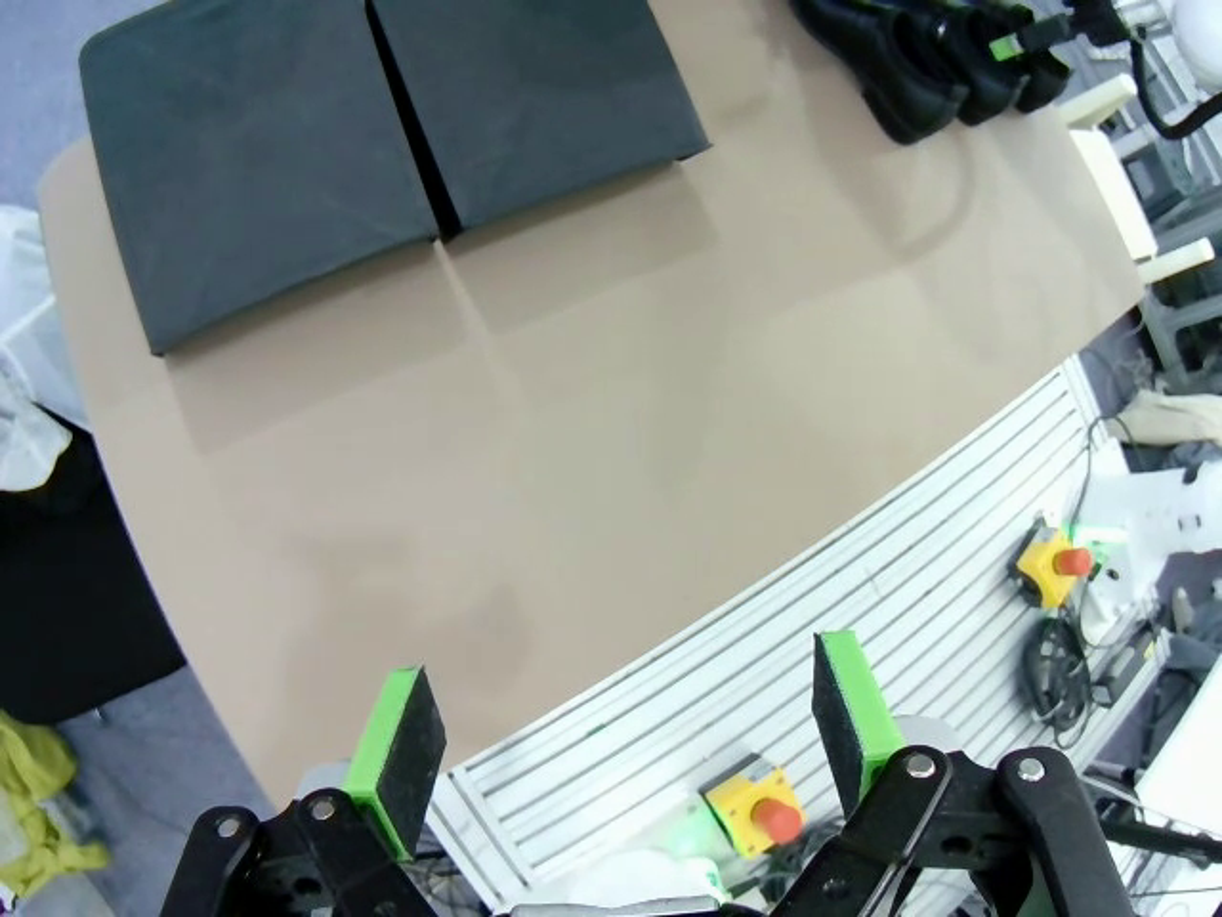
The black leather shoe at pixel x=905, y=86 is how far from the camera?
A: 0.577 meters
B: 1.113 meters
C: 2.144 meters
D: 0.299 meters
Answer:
A
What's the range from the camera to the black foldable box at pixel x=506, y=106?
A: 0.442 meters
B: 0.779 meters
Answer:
A
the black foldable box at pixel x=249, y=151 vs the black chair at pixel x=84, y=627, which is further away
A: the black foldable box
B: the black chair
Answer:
B
